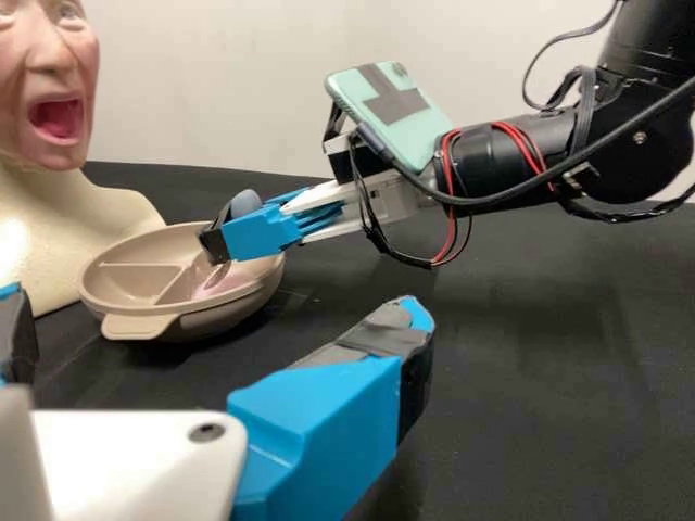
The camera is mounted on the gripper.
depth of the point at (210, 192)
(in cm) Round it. 72
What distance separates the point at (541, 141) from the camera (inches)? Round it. 12
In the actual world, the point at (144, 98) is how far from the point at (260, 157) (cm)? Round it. 23
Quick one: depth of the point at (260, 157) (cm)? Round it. 79
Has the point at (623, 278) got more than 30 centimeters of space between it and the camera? yes
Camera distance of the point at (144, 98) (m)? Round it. 0.82
